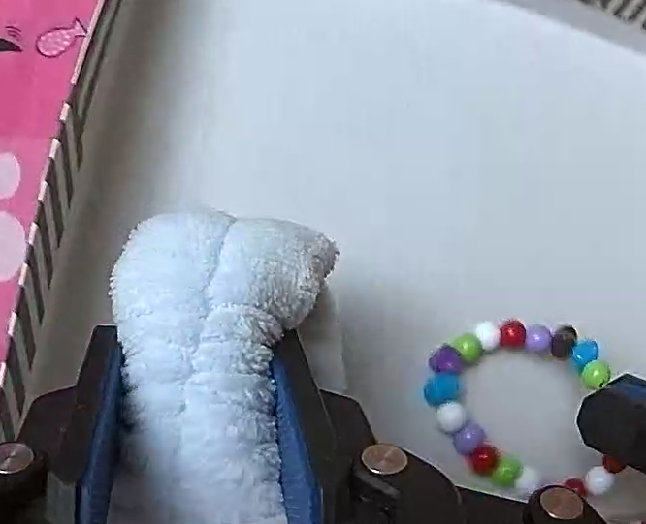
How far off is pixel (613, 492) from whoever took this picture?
Estimated at 7.4in.

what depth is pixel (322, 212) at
Estimated at 7.6in.

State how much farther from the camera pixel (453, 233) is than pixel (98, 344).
Around 3.9in deeper.

